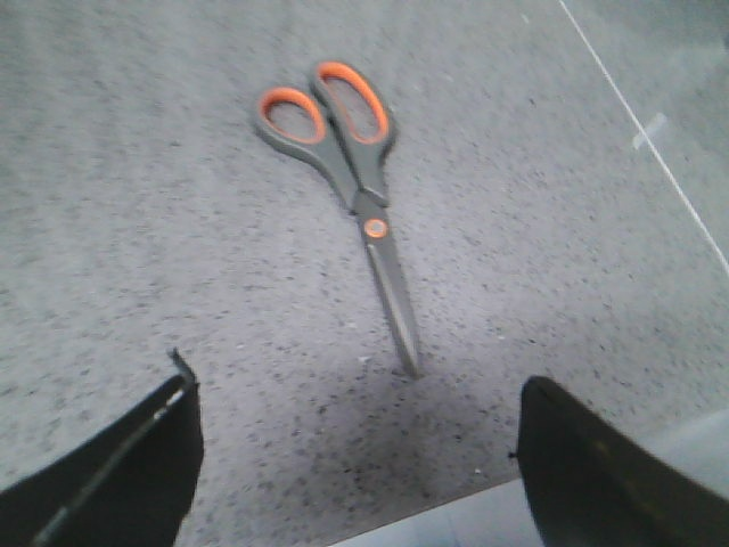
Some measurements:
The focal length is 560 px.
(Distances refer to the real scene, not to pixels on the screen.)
Prompt: Please compute the straight-line distance between the spot at 661,217 and the spot at 257,471.
Response: 279 mm.

Prompt: Tell me how far it is between the spot at 285,491 and the spot at 640,207.
Response: 267 mm.

Prompt: Relative to the camera, is the spot at 661,217 nearer than the spot at 285,491?
Response: No.

